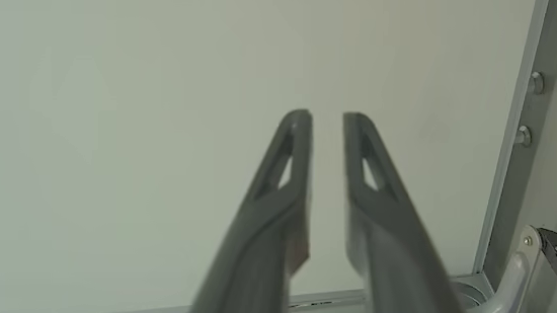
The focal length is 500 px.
[INFO] estimated depth of pixel 224,49: 67 centimetres.
[INFO] pixel 171,194 to pixel 78,235 dist: 17 centimetres.
[INFO] lens-to-pixel 341,34 distance: 67 centimetres.
[INFO] measured depth of pixel 171,194: 81 centimetres.
